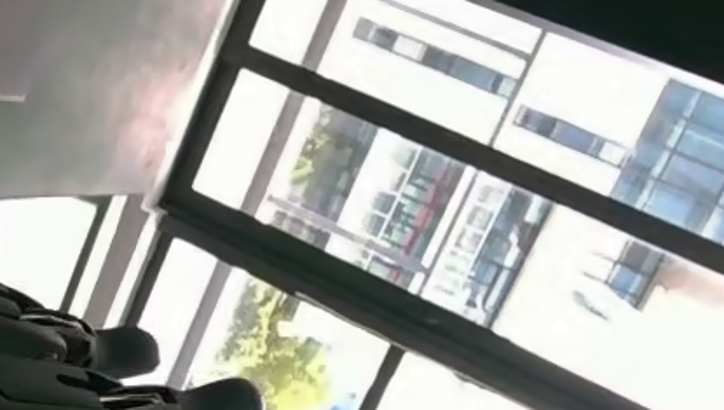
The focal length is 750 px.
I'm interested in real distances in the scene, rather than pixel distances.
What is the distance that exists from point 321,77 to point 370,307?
0.69m

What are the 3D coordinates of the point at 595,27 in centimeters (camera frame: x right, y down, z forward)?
(9.8, -7.6, 34.7)

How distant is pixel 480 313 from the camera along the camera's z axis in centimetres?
218.2

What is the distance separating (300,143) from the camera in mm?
2269

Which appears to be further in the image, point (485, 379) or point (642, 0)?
point (485, 379)

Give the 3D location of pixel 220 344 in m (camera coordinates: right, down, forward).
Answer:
(-0.436, 0.429, 2.259)

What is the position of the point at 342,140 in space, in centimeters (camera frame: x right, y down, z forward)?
(-6.5, -18.9, 225.3)

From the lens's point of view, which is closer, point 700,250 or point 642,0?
point 642,0

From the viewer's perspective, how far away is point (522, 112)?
2.20 m

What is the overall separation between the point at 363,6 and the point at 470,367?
107.7 centimetres

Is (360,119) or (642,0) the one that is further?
(360,119)

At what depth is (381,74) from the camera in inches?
88.38

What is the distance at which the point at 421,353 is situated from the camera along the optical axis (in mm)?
2145

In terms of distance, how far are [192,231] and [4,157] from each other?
179.1 cm

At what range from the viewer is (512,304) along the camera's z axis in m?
2.17

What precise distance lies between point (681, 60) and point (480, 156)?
1.86 m

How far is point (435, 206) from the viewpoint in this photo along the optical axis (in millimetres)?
2212

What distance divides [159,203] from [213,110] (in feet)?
1.09

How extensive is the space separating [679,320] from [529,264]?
1.306ft

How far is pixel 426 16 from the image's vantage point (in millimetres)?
2234

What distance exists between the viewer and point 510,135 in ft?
7.21
